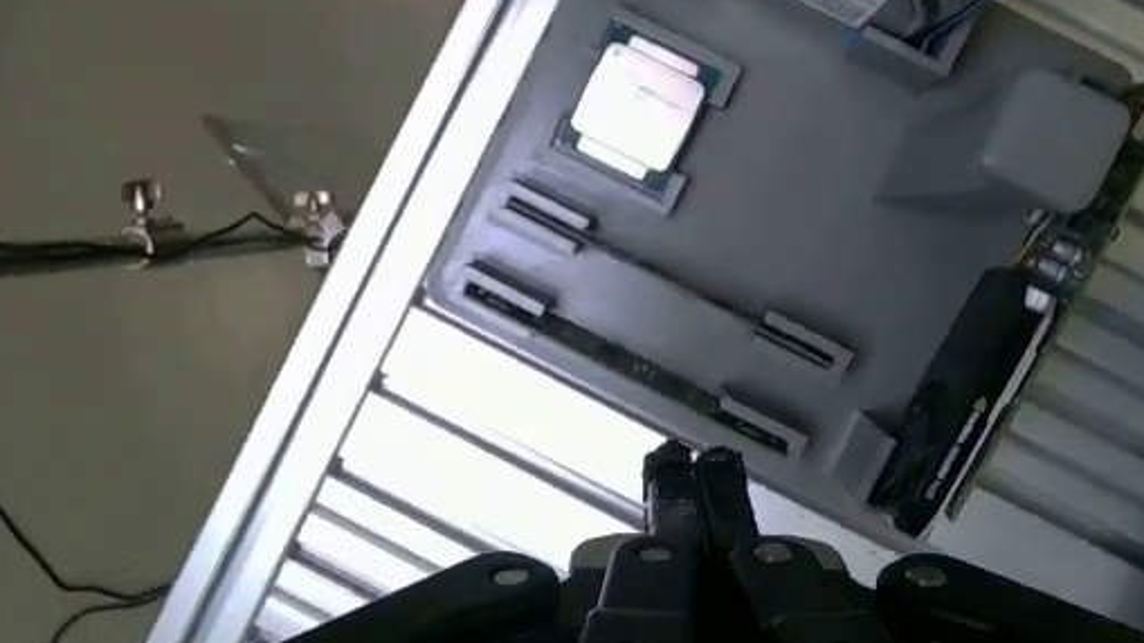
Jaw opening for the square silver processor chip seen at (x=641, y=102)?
4.2 cm
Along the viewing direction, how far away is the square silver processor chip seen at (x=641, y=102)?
33.5 cm
